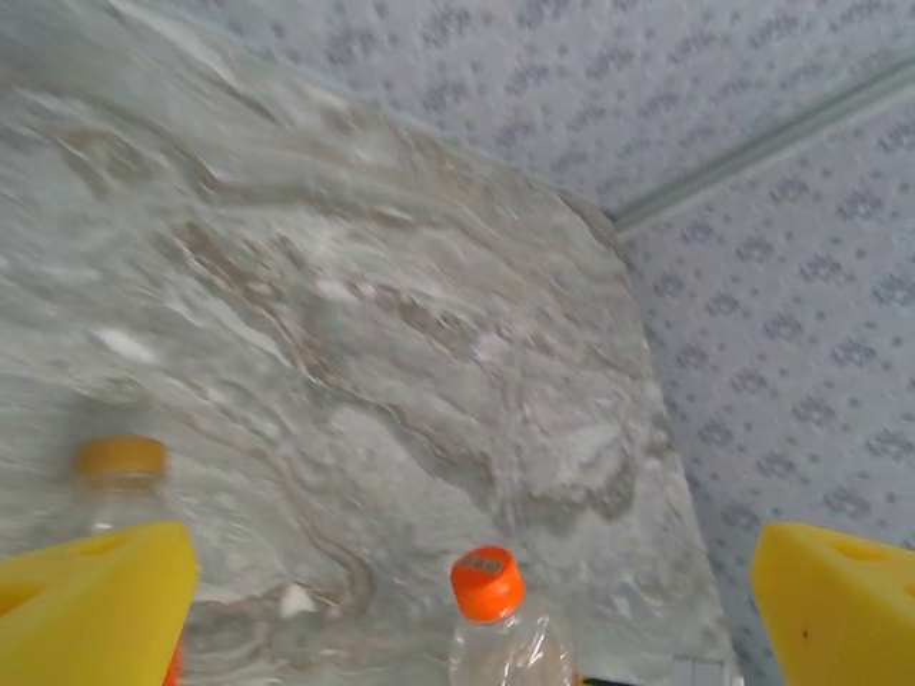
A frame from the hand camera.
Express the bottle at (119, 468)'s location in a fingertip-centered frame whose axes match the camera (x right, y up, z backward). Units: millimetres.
[-160, -22, -163]
